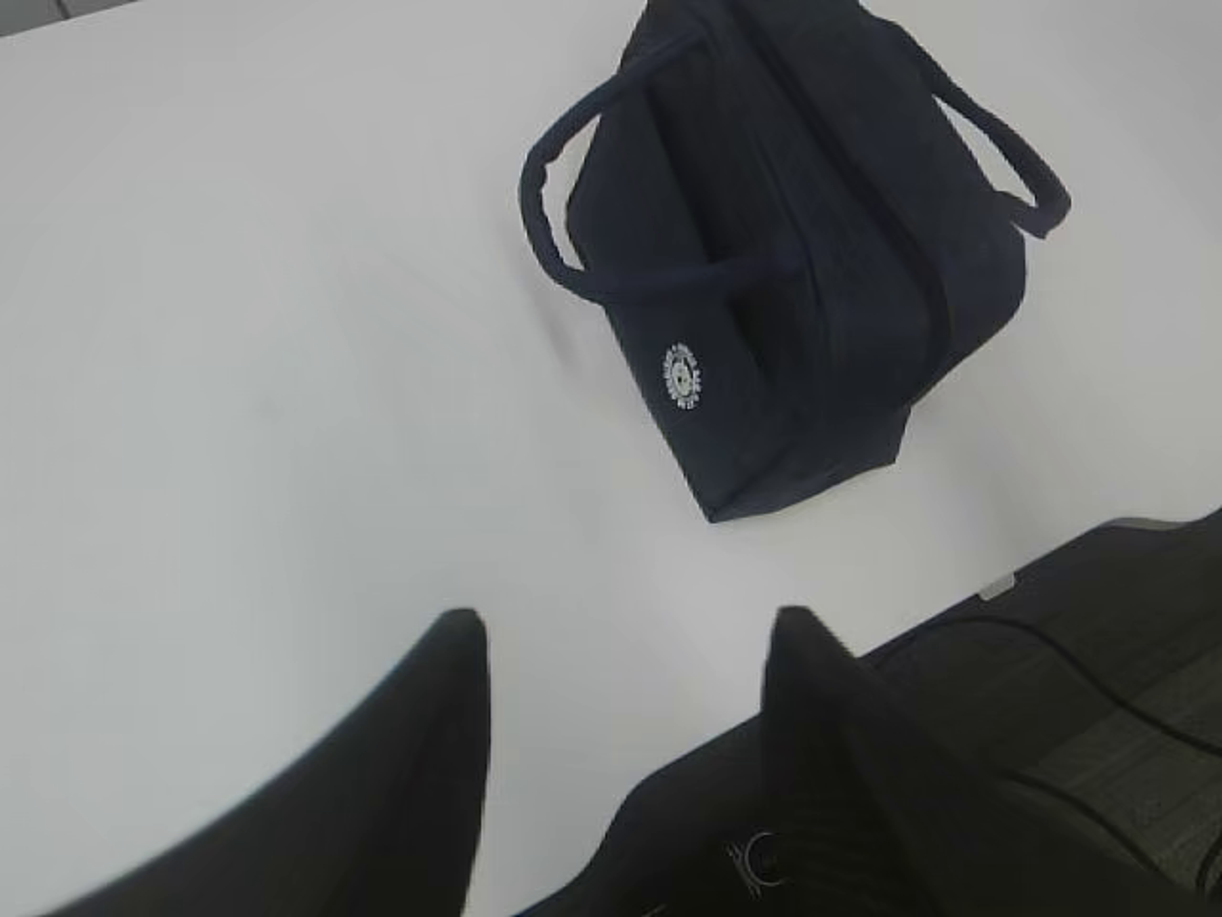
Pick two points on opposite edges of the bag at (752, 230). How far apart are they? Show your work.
True size ≈ 20.1 cm
Opposite edges: (588, 96), (937, 381)
Apparent size = √((937 − 588)² + (381 − 96)²) = 451 px
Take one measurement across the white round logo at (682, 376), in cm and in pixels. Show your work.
True size ≈ 3.5 cm
Opposite edges: (678, 345), (687, 409)
Apparent size = √((687 − 678)² + (409 − 345)²) = 65 px
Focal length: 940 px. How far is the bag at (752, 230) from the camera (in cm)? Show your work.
Distance from the camera = focal length × true size / apparent size = 940 × 20.1 / 451 = 41.9 cm
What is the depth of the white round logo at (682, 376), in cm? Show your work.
Distance from the camera = focal length × true size / apparent size = 940 × 3.5 / 65 = 50.6 cm
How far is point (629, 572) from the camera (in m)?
0.523
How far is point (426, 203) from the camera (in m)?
0.604
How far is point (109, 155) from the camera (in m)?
0.596
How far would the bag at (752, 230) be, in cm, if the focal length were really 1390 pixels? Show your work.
Distance from the camera = focal length × true size / apparent size = 1390 × 20.1 / 451 = 61.9 cm
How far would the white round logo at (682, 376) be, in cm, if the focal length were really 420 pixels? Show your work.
Distance from the camera = focal length × true size / apparent size = 420 × 3.5 / 65 = 22.6 cm
